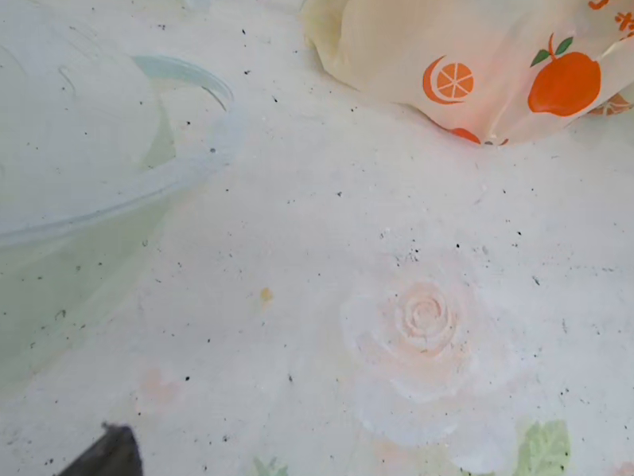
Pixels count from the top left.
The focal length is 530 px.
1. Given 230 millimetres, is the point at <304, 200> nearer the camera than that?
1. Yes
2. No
2. No
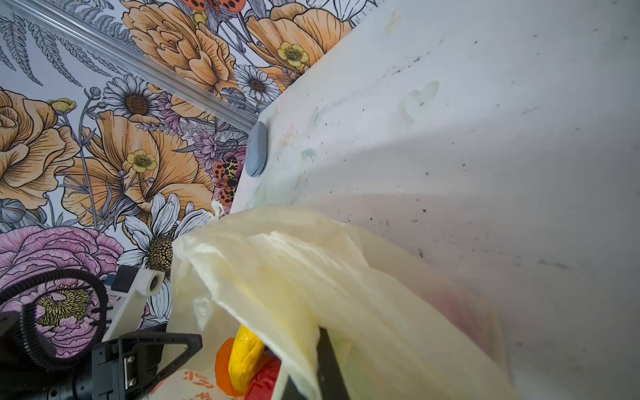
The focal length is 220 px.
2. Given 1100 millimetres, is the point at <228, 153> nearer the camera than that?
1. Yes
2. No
1. Yes
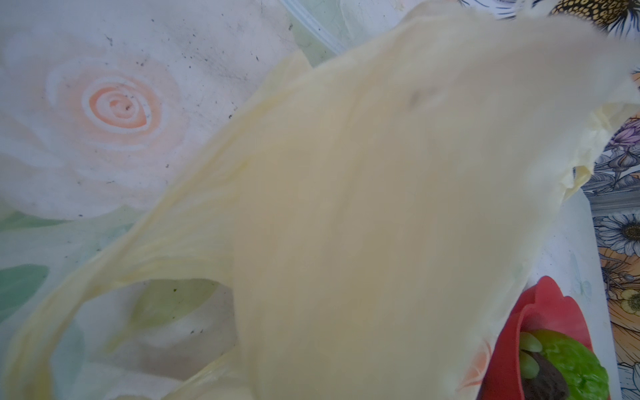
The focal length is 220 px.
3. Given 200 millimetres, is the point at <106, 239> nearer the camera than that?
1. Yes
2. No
1. Yes
